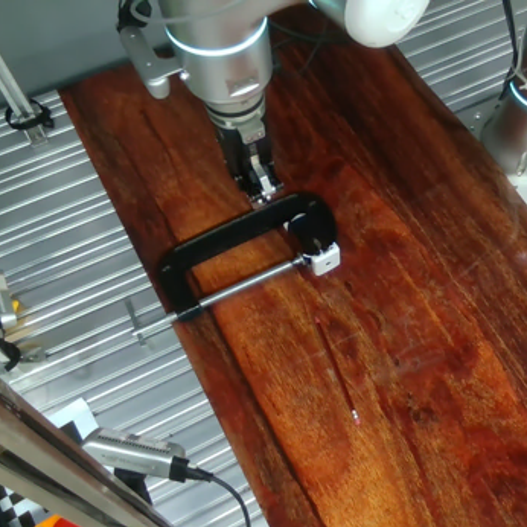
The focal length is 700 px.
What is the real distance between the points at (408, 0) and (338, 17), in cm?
6.5
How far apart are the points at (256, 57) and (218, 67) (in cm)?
4.1
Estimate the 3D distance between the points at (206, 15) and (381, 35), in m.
0.160
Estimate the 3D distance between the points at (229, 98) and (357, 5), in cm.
18.9
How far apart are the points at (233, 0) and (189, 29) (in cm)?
5.2
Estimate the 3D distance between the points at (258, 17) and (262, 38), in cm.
4.1
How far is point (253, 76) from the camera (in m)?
0.727
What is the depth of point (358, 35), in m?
0.640
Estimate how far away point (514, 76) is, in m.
1.081
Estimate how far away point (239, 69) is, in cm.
70.6
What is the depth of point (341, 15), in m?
0.633
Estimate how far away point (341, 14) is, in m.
0.631
